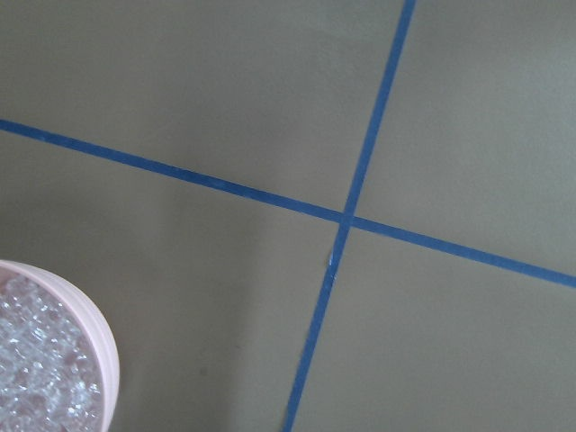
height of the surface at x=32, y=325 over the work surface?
4.7 centimeters.

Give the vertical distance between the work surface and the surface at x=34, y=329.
4.8 centimeters.

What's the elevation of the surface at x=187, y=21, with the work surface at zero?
0.0 centimeters.

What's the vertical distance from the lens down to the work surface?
38.1 centimeters.

